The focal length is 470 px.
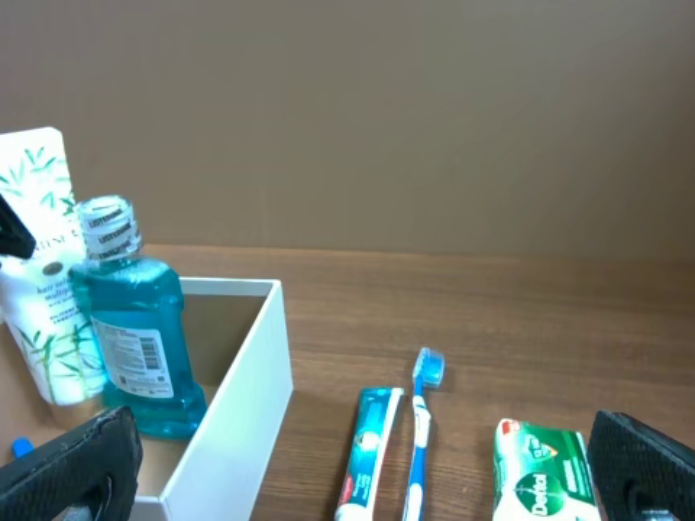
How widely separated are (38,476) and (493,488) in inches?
11.43

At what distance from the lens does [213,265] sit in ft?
2.021

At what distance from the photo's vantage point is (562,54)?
19.33 inches

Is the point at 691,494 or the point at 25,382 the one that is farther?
the point at 25,382

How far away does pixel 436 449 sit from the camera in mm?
328

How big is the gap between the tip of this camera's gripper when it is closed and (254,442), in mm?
225

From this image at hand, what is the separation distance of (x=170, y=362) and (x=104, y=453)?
251 millimetres

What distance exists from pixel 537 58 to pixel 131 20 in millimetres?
462

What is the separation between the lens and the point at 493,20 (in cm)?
48.8

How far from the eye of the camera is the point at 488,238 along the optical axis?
1.983 feet

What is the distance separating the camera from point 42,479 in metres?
0.070

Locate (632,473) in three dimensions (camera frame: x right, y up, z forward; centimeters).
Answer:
(4.9, -3.7, 7.8)

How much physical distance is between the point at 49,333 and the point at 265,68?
36.9 centimetres

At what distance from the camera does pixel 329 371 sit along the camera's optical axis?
16.27 inches

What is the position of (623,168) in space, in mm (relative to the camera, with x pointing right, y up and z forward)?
(328, 109, 535)

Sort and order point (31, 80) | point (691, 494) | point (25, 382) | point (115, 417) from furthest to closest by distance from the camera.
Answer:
point (31, 80) → point (25, 382) → point (115, 417) → point (691, 494)

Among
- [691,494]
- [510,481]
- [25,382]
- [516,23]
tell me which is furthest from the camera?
[516,23]

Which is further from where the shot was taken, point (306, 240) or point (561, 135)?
point (306, 240)

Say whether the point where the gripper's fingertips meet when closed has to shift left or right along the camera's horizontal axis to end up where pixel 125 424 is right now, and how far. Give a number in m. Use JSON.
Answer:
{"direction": "left", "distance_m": 0.048}

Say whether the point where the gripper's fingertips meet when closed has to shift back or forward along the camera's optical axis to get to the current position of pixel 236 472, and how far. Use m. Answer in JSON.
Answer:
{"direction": "forward", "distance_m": 0.172}

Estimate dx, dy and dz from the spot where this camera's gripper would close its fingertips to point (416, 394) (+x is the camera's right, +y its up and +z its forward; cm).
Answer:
(4.9, -7.1, 27.3)

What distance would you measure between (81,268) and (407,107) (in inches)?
15.12

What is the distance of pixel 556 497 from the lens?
0.830ft

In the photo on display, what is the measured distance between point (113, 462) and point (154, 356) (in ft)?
0.803

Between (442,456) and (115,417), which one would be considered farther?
(442,456)

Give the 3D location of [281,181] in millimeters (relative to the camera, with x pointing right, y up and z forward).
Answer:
(-84, 102, 616)

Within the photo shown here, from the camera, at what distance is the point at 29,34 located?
57.8 centimetres
